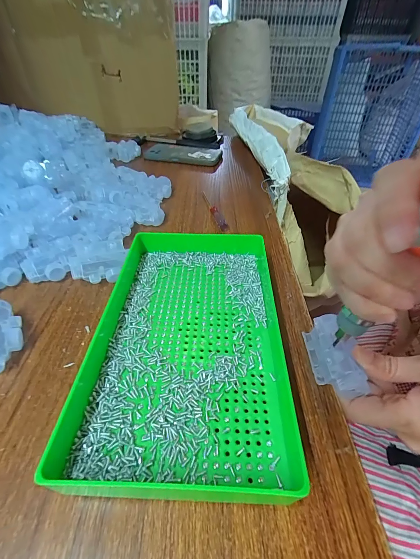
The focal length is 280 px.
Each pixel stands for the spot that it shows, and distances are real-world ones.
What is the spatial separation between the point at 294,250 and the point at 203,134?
15.06 inches

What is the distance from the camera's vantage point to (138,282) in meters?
0.30

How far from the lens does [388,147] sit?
2.02 metres

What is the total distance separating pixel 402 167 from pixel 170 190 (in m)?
0.38

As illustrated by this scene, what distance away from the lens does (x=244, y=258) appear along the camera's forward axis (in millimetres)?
332

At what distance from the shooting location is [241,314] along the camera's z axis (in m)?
0.27

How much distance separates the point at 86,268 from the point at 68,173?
0.28m

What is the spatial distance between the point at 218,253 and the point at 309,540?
0.26m

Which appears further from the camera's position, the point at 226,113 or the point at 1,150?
the point at 226,113

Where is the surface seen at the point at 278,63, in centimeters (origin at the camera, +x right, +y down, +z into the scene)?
(47.2, -148.3, 191.7)

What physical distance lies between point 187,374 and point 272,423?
72mm

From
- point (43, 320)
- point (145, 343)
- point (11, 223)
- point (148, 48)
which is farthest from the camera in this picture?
point (148, 48)

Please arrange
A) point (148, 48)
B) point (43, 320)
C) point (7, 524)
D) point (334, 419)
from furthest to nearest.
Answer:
point (148, 48)
point (43, 320)
point (334, 419)
point (7, 524)

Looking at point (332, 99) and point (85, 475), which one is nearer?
point (85, 475)

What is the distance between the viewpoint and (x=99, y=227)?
357 millimetres

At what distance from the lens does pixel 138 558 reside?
15.7cm

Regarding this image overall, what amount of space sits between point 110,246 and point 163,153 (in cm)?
37.0

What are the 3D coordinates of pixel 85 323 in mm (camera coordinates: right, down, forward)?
(-124, 43, 278)

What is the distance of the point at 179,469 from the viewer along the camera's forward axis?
177 millimetres

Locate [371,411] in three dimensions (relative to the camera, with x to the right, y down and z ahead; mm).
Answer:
(121, 99, 210)

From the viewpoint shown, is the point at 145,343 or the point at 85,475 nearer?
the point at 85,475

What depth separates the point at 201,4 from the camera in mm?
1464

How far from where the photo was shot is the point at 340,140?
2.09 meters
